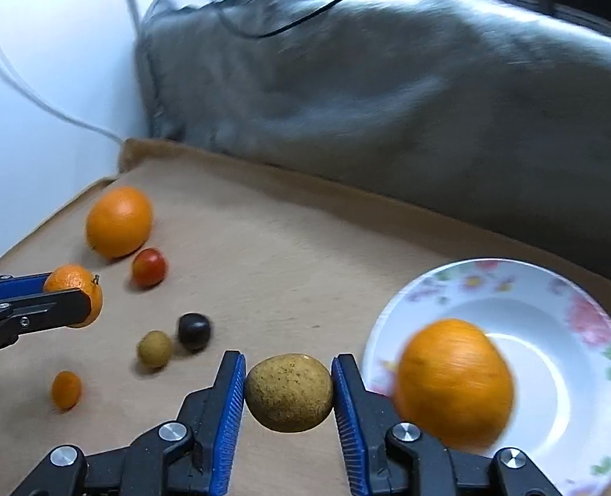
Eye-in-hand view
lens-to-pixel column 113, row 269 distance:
0.322m
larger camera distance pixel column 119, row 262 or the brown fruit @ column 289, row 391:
pixel column 119, row 262
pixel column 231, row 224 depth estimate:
0.347m
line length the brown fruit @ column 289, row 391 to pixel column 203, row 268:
0.224m
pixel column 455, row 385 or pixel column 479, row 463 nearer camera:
pixel column 479, row 463
